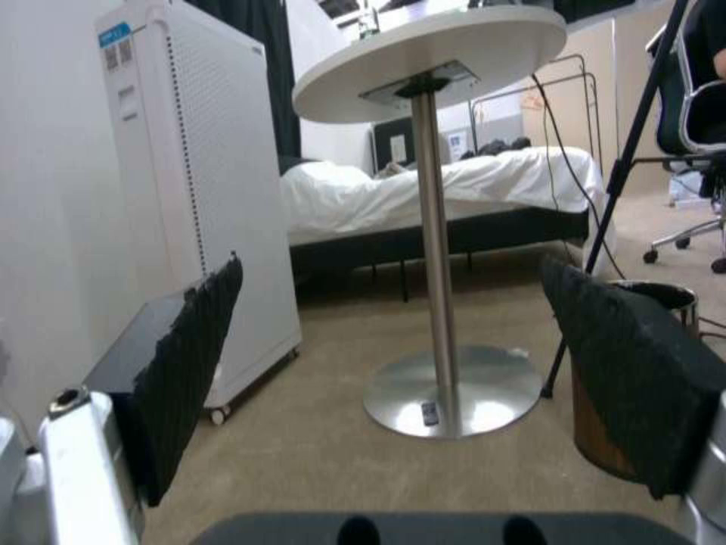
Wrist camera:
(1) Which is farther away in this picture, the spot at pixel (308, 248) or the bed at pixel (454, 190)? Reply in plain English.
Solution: Of the spot at pixel (308, 248) and the bed at pixel (454, 190), the one farther from the camera is the spot at pixel (308, 248).
